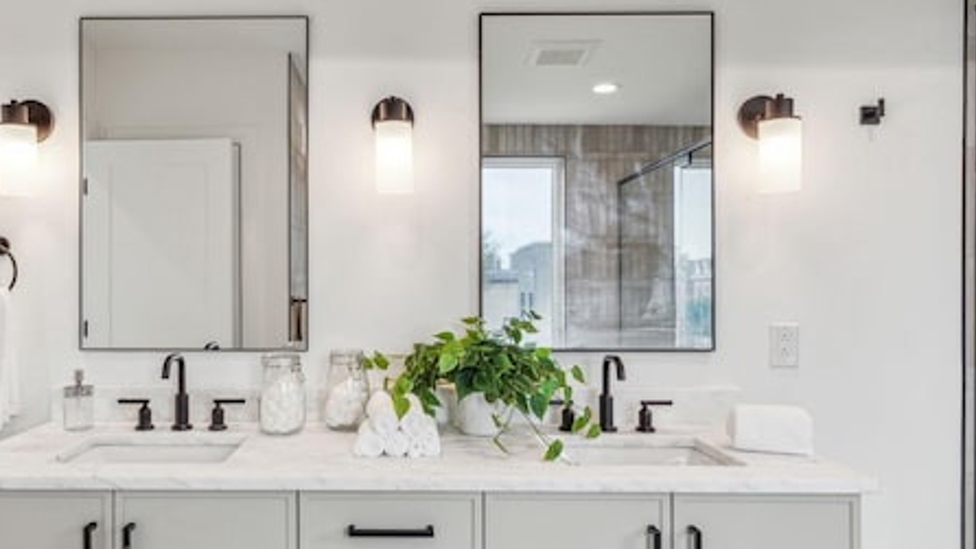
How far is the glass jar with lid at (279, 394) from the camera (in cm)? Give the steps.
Opposite edges: (282, 353), (282, 435)
Real size ≈ 21.9 cm
Size in pixels = 435 - 353 = 82 px
Focal length ≈ 770 px
Depth = focal length · real size / size in pixels = 770 · 21.9 / 82 = 205.6 cm
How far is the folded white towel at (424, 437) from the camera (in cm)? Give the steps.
Opposite edges: (420, 411), (420, 458)
Real size ≈ 10.5 cm
Size in pixels = 458 - 411 = 47 px
Depth = focal length · real size / size in pixels = 770 · 10.5 / 47 = 172.0 cm
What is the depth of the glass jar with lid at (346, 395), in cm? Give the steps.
Opposite edges: (351, 349), (343, 430)
Real size ≈ 22.0 cm
Size in pixels = √((351 - 343)² + (430 - 349)²) = 81 px
Depth = focal length · real size / size in pixels = 770 · 22.0 / 81 = 209.1 cm
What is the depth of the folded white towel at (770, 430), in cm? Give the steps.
Opposite edges: (726, 426), (814, 432)
Real size ≈ 20.5 cm
Size in pixels = √((814 - 726)² + (432 - 426)²) = 88 px
Depth = focal length · real size / size in pixels = 770 · 20.5 / 88 = 179.4 cm
